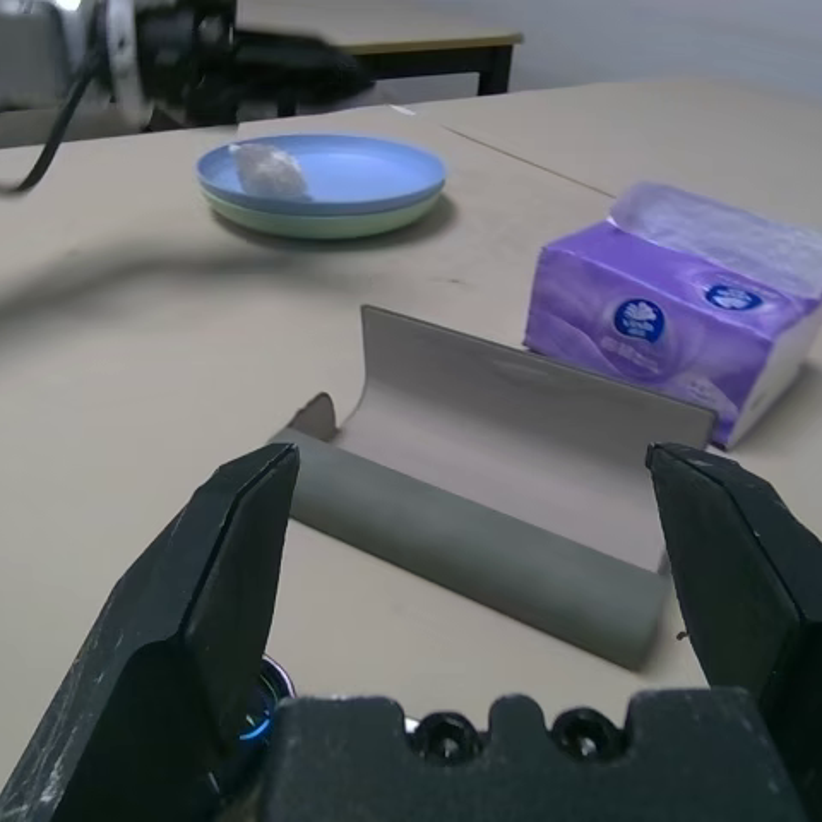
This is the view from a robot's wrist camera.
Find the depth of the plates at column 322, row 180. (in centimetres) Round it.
56cm
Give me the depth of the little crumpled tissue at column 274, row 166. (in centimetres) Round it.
47cm
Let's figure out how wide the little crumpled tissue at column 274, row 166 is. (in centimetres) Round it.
4cm
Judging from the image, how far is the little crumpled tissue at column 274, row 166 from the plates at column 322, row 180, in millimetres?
96mm
